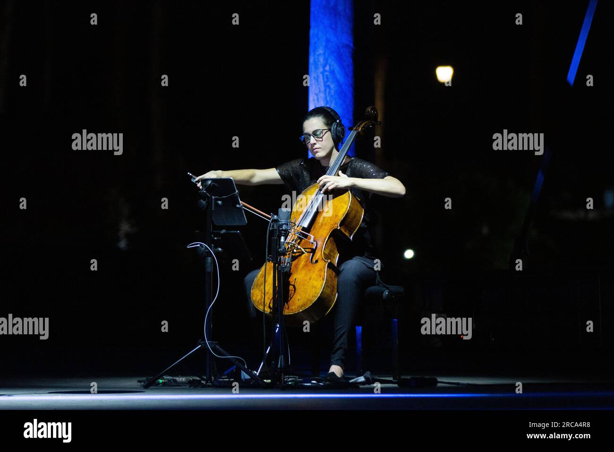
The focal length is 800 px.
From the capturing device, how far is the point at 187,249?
7762mm

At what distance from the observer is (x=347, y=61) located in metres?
5.17

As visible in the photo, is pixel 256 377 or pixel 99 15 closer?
pixel 256 377

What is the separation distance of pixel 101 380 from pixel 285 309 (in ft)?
3.30

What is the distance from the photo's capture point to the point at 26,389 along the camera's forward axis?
342 cm

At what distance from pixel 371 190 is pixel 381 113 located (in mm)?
10158

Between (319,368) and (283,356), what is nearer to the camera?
(283,356)

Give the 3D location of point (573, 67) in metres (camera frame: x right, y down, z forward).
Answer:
(2.31, -1.38, 6.91)

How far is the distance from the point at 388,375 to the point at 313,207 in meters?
1.15

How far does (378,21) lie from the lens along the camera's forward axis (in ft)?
19.3

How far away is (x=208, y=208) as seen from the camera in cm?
360

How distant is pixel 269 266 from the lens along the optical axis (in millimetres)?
3777

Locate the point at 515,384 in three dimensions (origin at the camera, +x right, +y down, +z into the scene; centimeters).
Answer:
(89, 68, 340)

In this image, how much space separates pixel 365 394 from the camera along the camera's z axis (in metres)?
3.09

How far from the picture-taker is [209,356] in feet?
11.7

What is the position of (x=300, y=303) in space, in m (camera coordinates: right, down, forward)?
(-0.03, 0.34, 3.55)

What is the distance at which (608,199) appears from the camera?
19.7 m

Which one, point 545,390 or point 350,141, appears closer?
point 545,390

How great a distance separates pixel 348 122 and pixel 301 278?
1.70 m

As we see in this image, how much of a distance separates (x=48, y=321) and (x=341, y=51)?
390 centimetres

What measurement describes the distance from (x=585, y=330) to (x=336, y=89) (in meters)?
2.57
